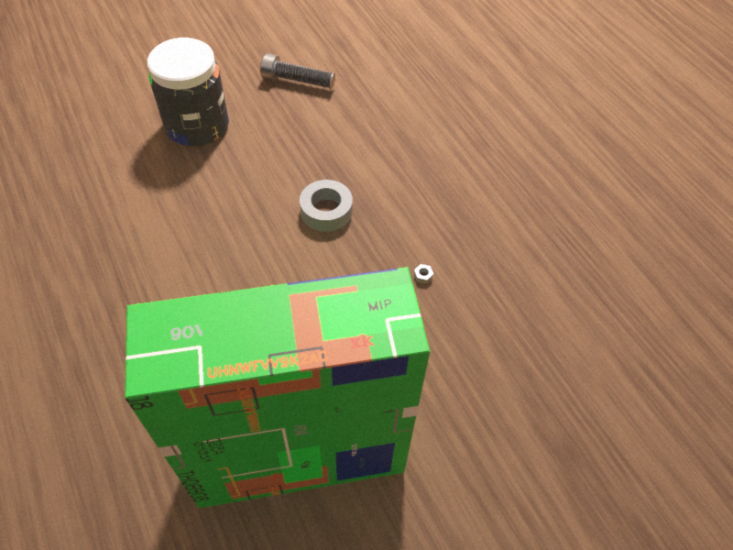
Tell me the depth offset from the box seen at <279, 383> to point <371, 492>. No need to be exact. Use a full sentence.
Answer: The depth gap between the box seen at <279, 383> and the farther point <371, 492> is 172 mm.
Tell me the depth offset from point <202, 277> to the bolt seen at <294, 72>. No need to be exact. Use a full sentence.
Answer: The depth gap between point <202, 277> and the farther bolt seen at <294, 72> is 144 mm.
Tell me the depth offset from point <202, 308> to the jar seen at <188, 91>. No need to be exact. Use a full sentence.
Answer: The depth gap between point <202, 308> and the farther jar seen at <188, 91> is 307 mm.
